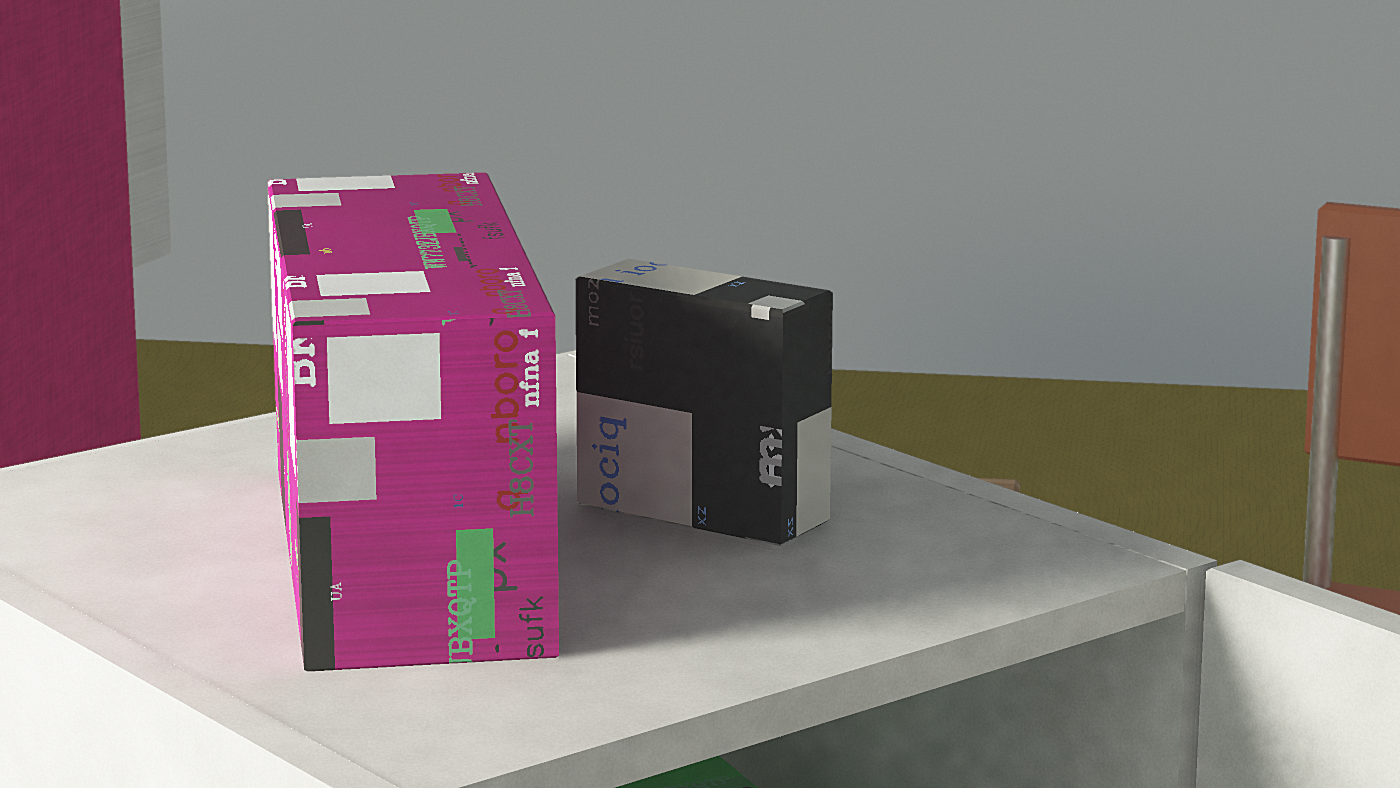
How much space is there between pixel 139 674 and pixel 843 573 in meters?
0.203

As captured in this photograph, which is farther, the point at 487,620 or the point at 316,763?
the point at 487,620

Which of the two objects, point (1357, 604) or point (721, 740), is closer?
point (721, 740)

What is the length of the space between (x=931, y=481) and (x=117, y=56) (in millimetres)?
1750

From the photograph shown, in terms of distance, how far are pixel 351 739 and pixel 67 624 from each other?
0.117 meters

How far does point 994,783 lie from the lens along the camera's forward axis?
1.007 meters

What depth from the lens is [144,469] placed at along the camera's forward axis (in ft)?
3.334

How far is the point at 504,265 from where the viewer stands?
87.9cm

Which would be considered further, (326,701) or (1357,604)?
(1357,604)

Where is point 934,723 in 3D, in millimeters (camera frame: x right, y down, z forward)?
(74, 104, 1025)

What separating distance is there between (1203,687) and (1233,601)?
31mm

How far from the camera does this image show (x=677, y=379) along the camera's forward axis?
0.951 m

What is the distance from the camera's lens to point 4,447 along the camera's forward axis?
7.964ft

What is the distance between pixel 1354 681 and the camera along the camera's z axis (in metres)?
0.891

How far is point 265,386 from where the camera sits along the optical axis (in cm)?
563.7

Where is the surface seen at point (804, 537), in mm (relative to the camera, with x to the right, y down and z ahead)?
(31, 42, 954)

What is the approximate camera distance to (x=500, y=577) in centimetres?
84.9
